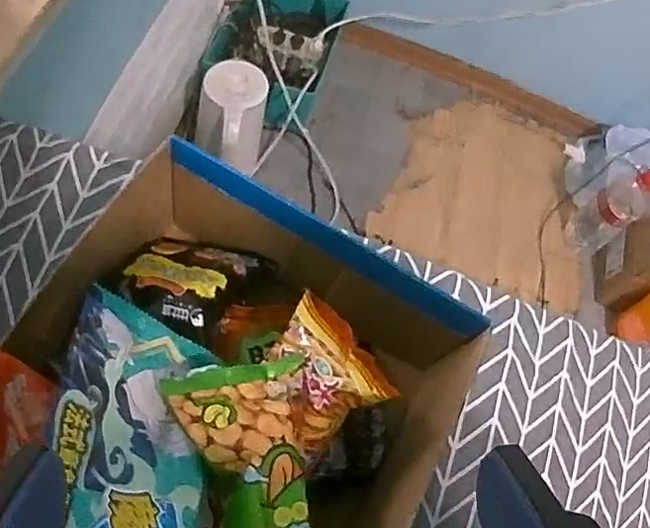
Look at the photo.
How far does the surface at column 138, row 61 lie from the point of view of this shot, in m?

0.869 metres from the camera.

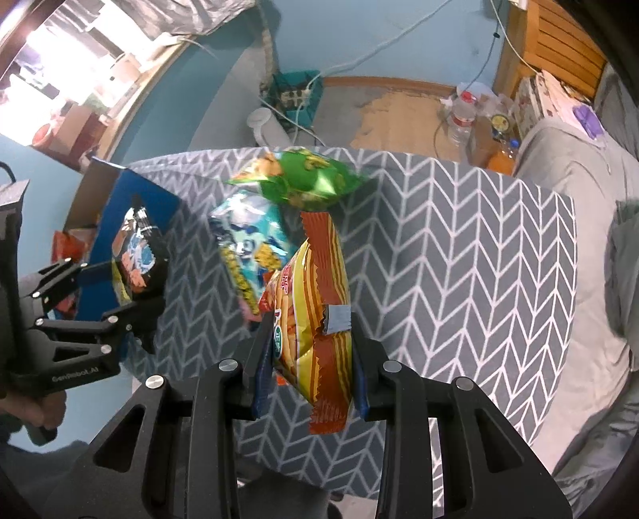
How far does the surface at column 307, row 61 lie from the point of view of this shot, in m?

1.005 metres from the camera.

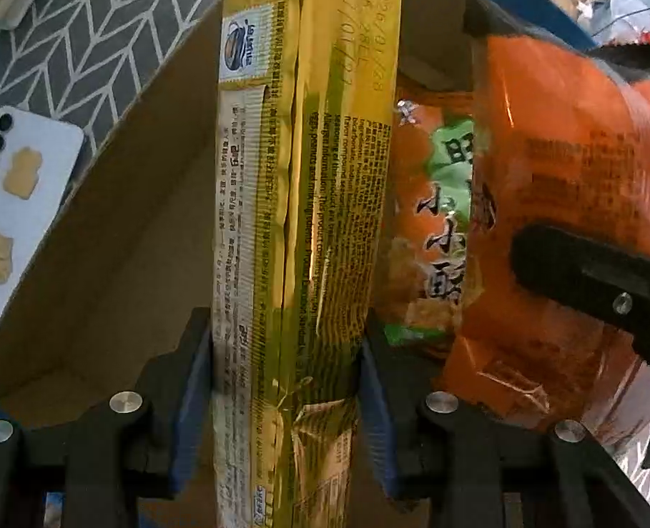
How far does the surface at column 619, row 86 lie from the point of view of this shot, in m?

0.085 metres from the camera.

